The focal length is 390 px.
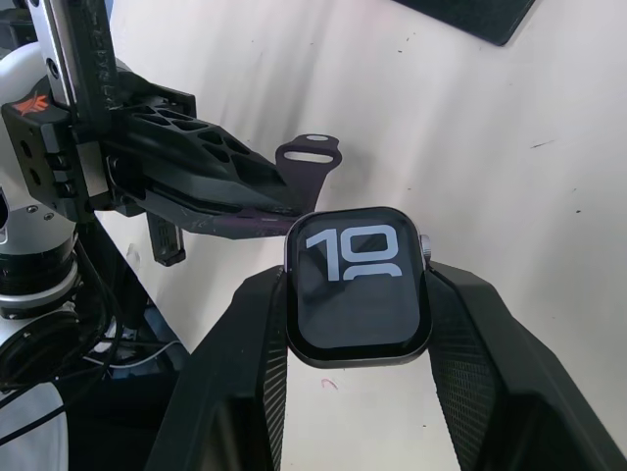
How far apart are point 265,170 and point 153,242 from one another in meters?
0.08

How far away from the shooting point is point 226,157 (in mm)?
108

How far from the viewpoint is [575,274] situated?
12.8cm

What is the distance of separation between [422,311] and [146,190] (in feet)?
0.28

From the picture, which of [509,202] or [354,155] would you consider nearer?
[509,202]

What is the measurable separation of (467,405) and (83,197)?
11.6 centimetres

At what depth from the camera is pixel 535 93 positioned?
0.14 m

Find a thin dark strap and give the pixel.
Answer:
(311,156)

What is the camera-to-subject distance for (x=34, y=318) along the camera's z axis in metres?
0.27

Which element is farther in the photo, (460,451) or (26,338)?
(26,338)

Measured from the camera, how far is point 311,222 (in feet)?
0.33

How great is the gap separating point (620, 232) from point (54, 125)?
0.559 ft

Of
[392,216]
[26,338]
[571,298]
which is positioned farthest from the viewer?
[26,338]

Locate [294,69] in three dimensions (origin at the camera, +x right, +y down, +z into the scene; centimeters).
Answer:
(-1.1, -11.0, 25.5)

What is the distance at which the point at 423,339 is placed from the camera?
0.09 metres

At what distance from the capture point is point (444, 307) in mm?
82

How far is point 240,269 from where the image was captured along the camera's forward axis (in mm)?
276

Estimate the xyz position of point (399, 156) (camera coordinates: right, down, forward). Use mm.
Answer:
(43, -38, 186)
